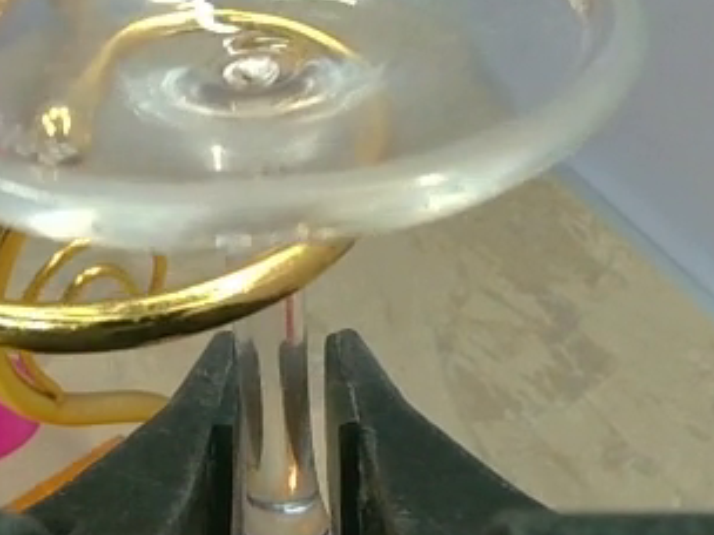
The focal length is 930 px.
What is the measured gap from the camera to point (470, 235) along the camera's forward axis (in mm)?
606

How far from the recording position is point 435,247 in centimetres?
59.5

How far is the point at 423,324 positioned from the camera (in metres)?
0.543

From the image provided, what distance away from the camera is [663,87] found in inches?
23.48

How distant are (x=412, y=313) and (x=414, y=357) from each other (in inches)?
1.39

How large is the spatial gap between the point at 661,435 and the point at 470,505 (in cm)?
44.8

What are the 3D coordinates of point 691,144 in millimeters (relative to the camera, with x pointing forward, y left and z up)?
(589, -208, 77)

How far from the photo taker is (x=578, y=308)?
1.849 feet

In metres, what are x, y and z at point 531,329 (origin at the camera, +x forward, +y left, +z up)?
(0.548, -0.101, -0.036)

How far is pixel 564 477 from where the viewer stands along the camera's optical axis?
0.472 metres

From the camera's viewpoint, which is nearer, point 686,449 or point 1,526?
point 1,526

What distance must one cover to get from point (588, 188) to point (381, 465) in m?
0.590

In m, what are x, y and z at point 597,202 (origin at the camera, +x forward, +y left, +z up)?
(0.643, -0.164, 0.044)

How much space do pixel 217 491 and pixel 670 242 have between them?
57.4 cm

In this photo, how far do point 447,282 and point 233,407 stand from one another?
469mm

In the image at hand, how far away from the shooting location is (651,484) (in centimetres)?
47.3

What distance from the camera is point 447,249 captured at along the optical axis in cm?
59.4

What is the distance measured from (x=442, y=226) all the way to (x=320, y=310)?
0.381 feet

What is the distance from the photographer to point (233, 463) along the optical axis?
0.315ft
